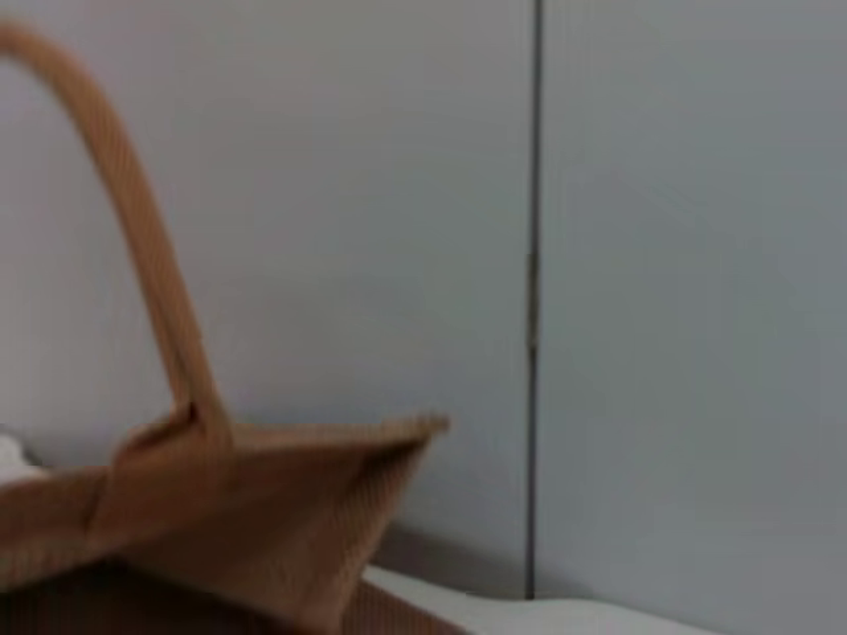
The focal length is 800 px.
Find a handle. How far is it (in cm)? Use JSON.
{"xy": [86, 105], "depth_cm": 46.0}
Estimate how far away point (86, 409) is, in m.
0.51
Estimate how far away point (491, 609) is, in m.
0.37
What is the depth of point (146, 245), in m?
0.46
